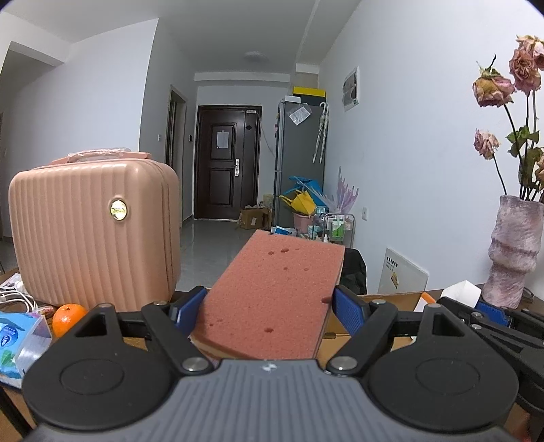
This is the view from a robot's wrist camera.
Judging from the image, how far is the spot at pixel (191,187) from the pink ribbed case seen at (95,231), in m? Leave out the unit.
4.29
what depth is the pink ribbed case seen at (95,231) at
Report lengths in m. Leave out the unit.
0.27
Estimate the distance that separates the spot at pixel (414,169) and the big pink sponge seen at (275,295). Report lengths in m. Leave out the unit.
1.24
